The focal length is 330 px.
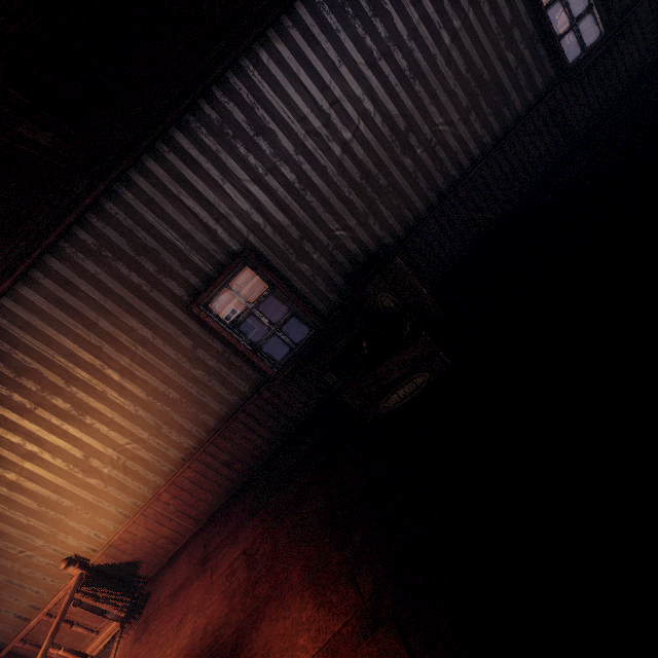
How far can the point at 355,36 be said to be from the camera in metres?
3.93

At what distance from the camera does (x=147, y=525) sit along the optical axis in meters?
4.70

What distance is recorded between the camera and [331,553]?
2961mm

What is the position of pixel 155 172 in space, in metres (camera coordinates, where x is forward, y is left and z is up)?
(3.74, 1.97, 1.78)

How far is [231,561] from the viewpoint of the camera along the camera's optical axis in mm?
3852

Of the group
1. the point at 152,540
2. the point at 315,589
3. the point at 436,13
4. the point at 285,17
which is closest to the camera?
the point at 315,589

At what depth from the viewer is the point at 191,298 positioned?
4160 millimetres

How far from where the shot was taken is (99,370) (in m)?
4.08

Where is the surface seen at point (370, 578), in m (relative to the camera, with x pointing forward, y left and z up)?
(2.55, -0.32, -1.93)

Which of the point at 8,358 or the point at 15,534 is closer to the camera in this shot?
the point at 8,358

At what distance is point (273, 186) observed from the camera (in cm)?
410

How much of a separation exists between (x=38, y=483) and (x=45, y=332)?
2.02 meters

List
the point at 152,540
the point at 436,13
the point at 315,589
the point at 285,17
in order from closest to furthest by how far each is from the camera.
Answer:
the point at 315,589
the point at 285,17
the point at 436,13
the point at 152,540

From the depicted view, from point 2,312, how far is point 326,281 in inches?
148

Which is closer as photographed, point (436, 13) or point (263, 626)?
point (263, 626)

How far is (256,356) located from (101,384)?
1.93m

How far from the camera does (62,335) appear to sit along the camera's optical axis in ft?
12.8

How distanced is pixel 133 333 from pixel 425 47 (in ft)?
16.9

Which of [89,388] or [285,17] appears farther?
[89,388]

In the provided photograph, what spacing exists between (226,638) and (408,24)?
23.1 ft

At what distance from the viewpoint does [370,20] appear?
393 cm

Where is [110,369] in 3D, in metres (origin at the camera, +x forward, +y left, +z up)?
(4.11, 2.73, -0.51)

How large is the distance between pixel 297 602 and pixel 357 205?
172 inches
